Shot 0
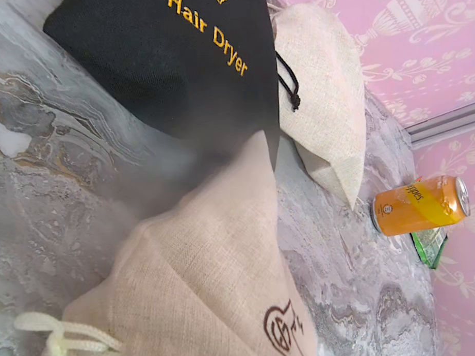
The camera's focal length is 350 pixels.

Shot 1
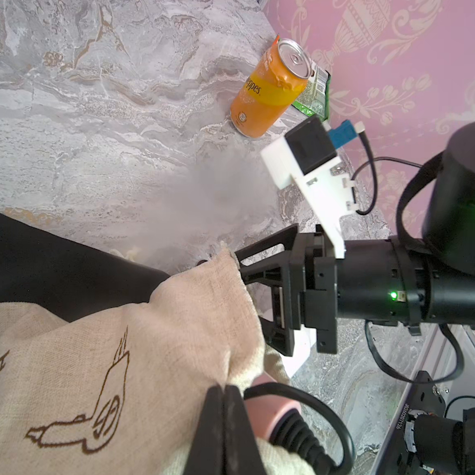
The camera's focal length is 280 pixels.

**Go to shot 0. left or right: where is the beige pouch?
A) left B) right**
B

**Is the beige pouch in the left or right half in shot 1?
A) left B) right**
A

